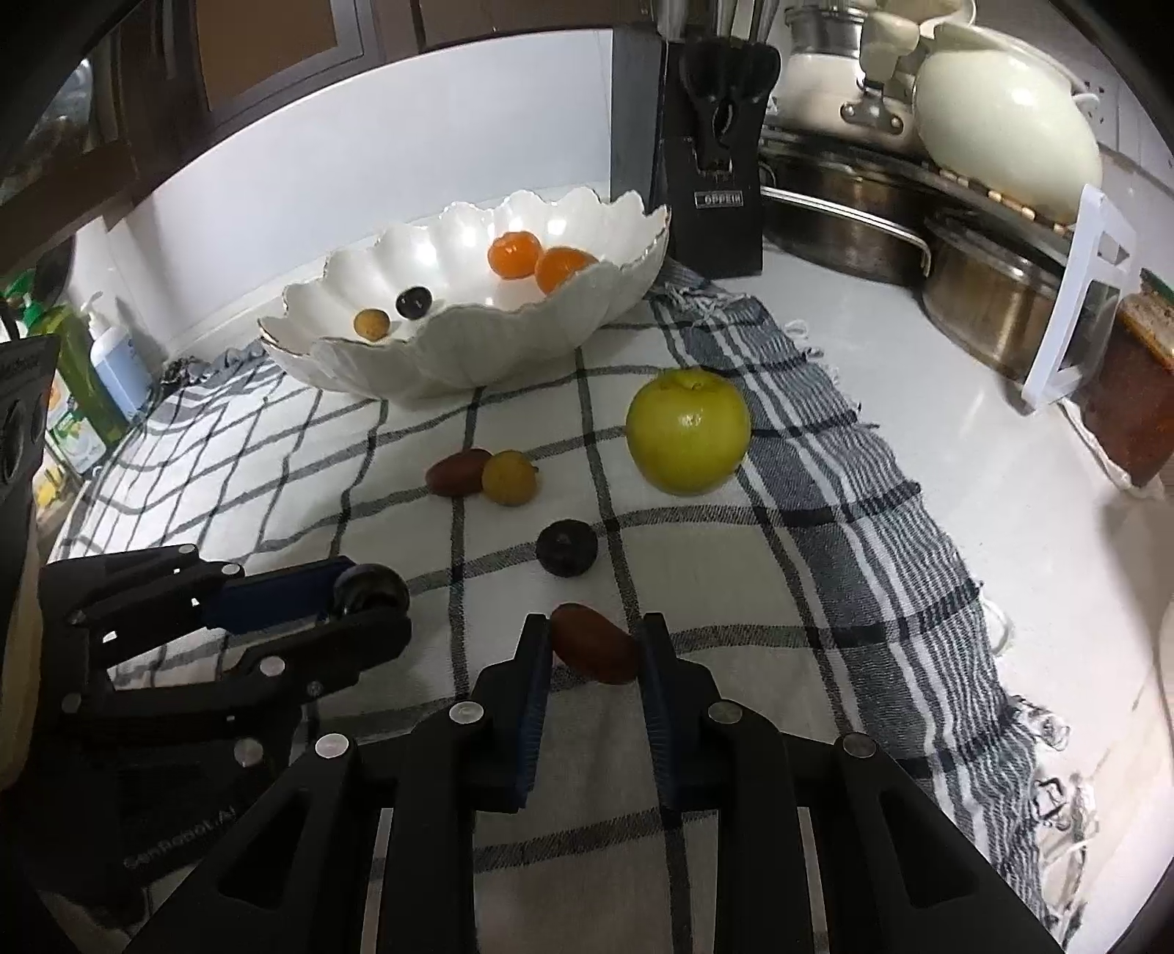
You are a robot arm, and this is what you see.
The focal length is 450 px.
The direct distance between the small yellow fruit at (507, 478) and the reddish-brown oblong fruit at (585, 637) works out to 8 cm.
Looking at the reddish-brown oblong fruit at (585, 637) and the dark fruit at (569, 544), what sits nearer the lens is the reddish-brown oblong fruit.
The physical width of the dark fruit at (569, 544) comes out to 2 cm.
